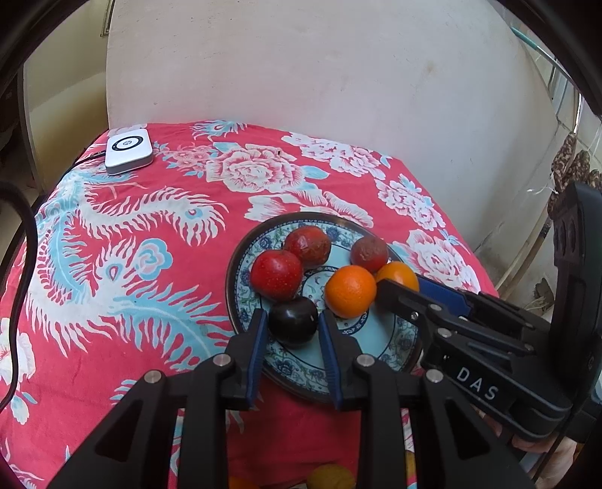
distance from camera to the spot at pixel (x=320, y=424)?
Approximately 10.5 cm

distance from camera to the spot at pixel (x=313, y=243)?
Approximately 14.9 cm

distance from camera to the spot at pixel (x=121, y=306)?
Approximately 11.6 cm

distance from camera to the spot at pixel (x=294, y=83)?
Approximately 27.5 cm

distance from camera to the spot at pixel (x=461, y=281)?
Approximately 21.9 cm

